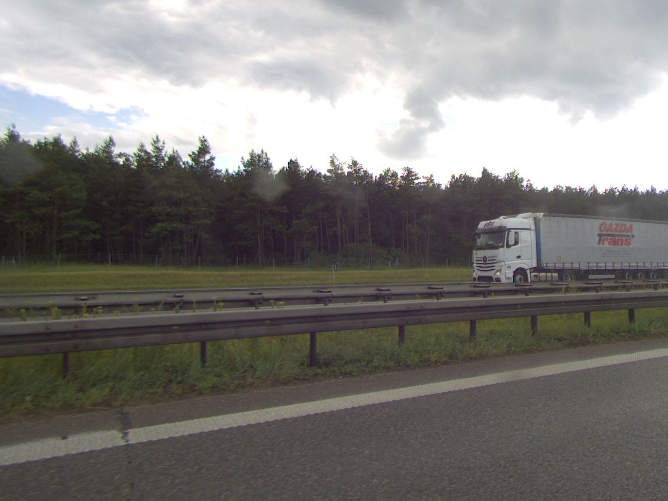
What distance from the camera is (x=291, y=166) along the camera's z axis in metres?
57.1

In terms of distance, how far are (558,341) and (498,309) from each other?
1.07 metres

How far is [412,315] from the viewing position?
6552 mm

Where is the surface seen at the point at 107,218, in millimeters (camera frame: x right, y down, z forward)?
(-21914, -3016, 49497)

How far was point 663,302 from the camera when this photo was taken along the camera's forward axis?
9.66 meters

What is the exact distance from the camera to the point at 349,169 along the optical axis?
177 ft

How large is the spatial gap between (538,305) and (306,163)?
168ft

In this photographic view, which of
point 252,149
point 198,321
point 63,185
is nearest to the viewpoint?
point 198,321

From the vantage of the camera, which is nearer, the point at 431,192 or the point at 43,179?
the point at 43,179

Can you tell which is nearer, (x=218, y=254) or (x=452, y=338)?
(x=452, y=338)

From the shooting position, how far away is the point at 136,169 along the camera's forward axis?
171 ft

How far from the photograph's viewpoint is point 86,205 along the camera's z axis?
181 ft

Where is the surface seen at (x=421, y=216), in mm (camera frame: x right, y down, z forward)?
(10671, -3903, 57831)

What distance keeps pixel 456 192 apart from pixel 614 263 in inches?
1268

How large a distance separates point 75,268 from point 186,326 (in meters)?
33.8

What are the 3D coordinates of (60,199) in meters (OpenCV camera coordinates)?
(-24.02, -4.35, 45.31)

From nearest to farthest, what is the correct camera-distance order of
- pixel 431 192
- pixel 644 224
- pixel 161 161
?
pixel 644 224, pixel 161 161, pixel 431 192

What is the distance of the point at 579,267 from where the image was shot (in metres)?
27.1

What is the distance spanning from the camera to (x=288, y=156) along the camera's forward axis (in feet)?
194

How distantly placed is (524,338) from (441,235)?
63.9 meters

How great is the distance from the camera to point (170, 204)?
4704 cm

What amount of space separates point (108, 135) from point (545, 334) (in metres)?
56.6

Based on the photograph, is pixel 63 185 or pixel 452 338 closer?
pixel 452 338
